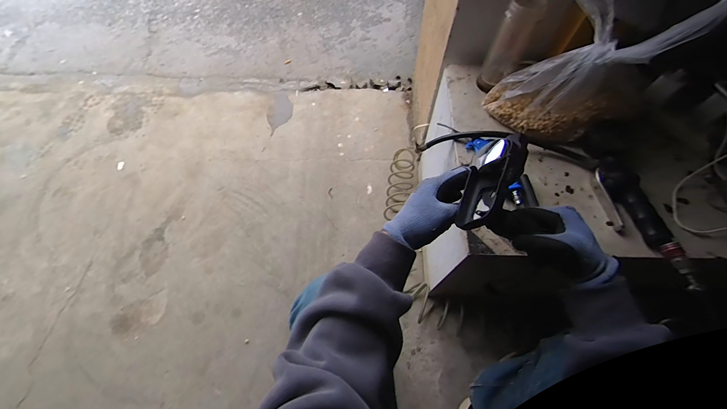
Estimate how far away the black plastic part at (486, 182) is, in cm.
38.6
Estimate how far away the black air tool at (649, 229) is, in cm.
50.3
